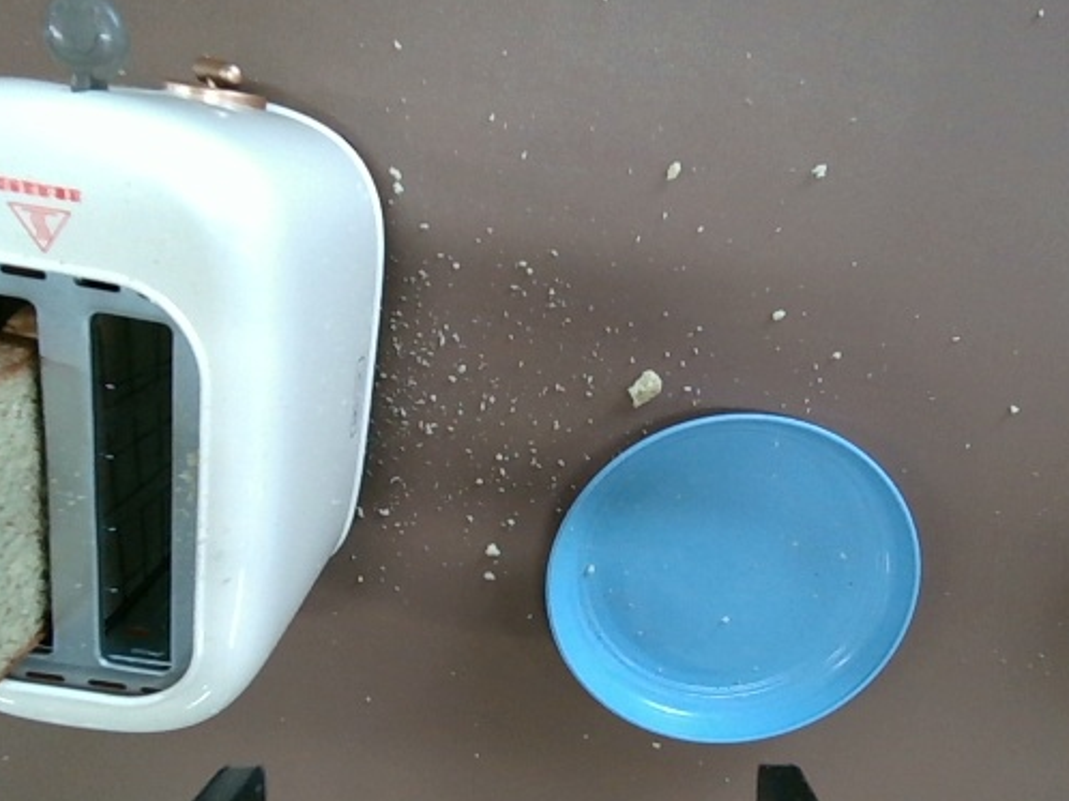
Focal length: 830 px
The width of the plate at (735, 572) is 19.6cm.
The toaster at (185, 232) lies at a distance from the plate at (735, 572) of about 32.2cm.
